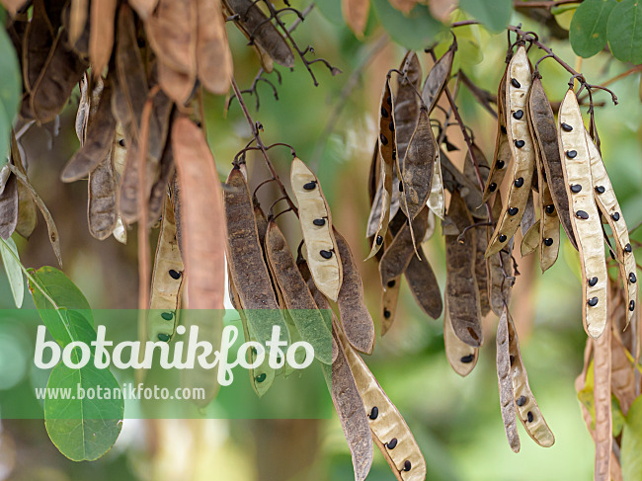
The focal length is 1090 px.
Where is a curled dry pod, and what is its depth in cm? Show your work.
Position in the image: (584, 216)
Edges: (568, 91), (601, 334)
Size in the image = √((601 − 568)² + (334 − 91)²) = 245 px
True size ≈ 8.3 cm
Distance from the camera = focal length × true size / size in the image = 1090 × 8.3 / 245 = 36.9 cm
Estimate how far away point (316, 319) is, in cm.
37.8
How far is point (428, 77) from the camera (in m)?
0.42
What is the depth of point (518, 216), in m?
0.38
